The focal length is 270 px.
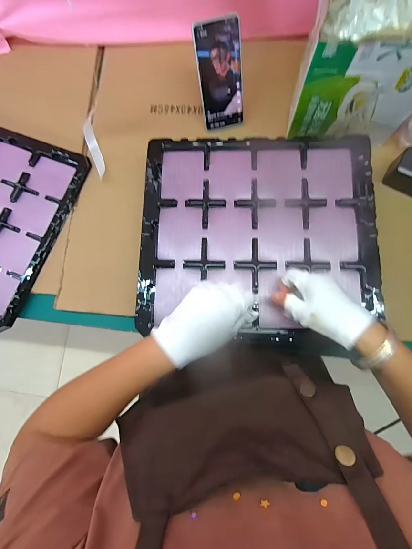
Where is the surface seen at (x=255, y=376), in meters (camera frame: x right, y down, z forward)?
(0.063, 0.128, 0.343)

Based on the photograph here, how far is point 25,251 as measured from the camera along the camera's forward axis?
1.726 feet

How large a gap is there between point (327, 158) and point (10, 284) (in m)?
0.62

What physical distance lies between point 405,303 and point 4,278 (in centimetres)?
77.5

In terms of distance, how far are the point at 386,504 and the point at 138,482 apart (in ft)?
0.67

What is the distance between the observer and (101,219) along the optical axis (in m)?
0.58

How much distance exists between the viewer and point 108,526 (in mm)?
225

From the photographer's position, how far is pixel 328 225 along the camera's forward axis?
1.453 ft

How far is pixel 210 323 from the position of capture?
0.35 m

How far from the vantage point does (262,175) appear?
0.47m

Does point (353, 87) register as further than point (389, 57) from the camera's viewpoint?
Yes

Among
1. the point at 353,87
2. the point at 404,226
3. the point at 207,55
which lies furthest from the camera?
the point at 404,226

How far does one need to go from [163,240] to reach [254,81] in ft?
1.20

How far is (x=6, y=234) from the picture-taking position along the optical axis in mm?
545

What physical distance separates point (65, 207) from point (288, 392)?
518mm

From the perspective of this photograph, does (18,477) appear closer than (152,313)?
Yes

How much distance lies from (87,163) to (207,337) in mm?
445

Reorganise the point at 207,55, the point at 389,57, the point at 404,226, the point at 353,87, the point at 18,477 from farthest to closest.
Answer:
the point at 404,226, the point at 207,55, the point at 353,87, the point at 389,57, the point at 18,477

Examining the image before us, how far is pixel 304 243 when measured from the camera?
1.440 ft

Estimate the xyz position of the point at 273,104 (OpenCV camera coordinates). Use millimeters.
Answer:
(135, -337, 540)

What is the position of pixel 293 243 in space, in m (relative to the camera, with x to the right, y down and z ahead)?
(0.142, -0.051, 0.440)

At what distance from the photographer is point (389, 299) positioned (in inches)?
21.11

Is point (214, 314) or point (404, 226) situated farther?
point (404, 226)
